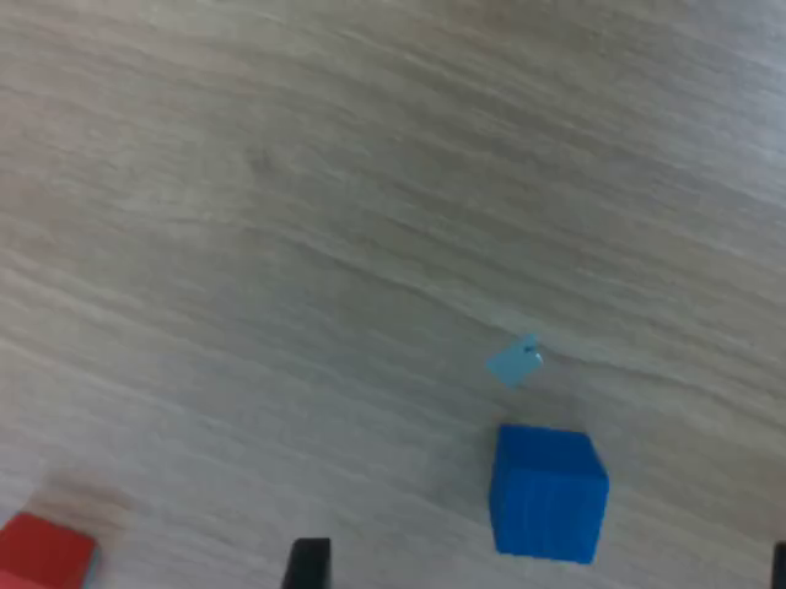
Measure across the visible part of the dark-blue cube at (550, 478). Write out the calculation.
Real size ≈ 3.4 cm
Opposite edges: (541, 557), (557, 430)
Apparent size = √((557 - 541)² + (557 - 430)²) = 128 px
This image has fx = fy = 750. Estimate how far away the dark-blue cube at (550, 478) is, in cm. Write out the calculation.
Distance from the camera = focal length · real size / apparent size = 750 · 3.4 / 128 = 19.9 cm
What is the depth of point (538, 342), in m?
0.21
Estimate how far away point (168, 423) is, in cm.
22.0
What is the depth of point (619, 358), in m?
0.21
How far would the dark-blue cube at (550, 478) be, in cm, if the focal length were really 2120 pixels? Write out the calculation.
Distance from the camera = focal length · real size / apparent size = 2120 · 3.4 / 128 = 56.3 cm
